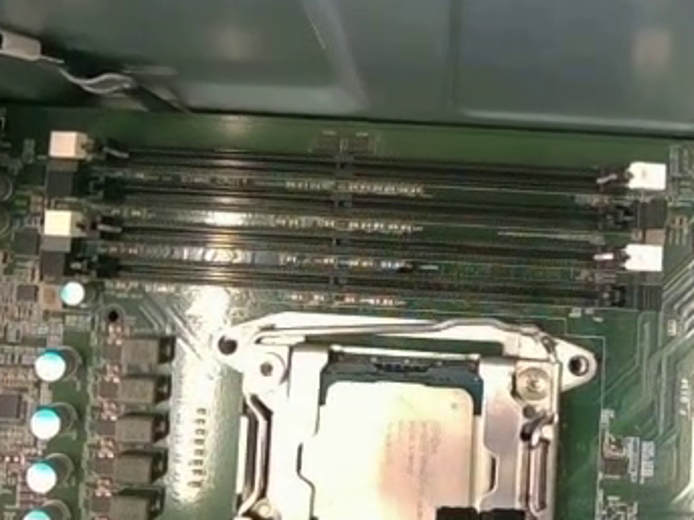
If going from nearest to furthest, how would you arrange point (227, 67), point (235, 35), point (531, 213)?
point (235, 35) < point (227, 67) < point (531, 213)

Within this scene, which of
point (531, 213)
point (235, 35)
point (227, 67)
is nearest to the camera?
point (235, 35)

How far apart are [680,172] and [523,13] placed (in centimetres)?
9.9

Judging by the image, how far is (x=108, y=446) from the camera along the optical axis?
0.222 m

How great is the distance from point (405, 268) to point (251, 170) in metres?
0.049

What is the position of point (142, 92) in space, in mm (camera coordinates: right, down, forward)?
(-54, -45, 220)

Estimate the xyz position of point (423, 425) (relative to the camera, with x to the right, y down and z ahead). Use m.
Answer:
(0.020, 0.043, 0.207)

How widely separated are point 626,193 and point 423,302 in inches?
2.38

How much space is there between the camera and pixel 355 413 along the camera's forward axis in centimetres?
21.0

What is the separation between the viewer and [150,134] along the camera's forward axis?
0.737 feet

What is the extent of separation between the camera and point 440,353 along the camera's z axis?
8.33 inches

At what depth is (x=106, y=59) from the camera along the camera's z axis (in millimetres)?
193

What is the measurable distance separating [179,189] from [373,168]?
0.173 feet

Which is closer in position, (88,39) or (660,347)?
(88,39)

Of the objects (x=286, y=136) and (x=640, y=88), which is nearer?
(x=640, y=88)

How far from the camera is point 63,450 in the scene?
22.5 centimetres

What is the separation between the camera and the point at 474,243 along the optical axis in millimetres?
213

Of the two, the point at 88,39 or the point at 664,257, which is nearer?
the point at 88,39

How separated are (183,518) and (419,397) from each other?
72 mm

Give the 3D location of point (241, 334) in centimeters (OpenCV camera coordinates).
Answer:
(-2.8, 2.0, 22.0)

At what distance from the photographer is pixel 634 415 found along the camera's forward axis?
209mm

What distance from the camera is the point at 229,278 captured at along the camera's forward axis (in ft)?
0.725

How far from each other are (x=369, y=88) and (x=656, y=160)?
81mm
